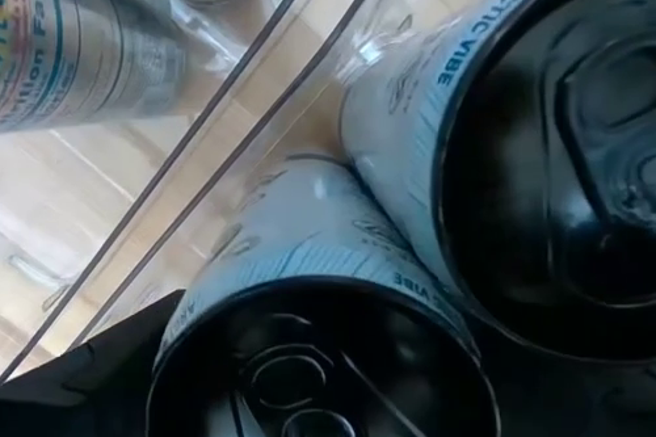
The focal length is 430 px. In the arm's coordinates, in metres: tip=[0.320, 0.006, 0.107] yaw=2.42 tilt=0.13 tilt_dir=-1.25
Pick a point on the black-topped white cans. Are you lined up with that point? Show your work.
Black-topped white cans: pixel (349, 316)
Where the gripper would land: (314, 298)
Error right in the picture: about 0.007 m
Error up in the picture: about 0.013 m (as if seen from straight overhead; perspective puts the point's pixel below the landing spot)
Picture right, in the arm's axes = (cos(yaw), sin(yaw)) = (cos(2.42), sin(2.42)) = (-0.751, 0.661)
Picture up, in the arm's axes = (-sin(yaw), cos(yaw)) = (-0.661, -0.751)
Move = error right * picture right + error up * picture up = 0.007 * (-0.751, 0.661) + 0.013 * (-0.661, -0.751) = (-0.014, -0.005) m
New position = tip + move = (0.320, 0.006) + (-0.014, -0.005) = (0.306, 0.001) m
Length of the move = sqrt((-0.014)^2 + (-0.005)^2) = 0.015 m
Lined up (within 0.02 m)? 0.015 < 0.02, so yes
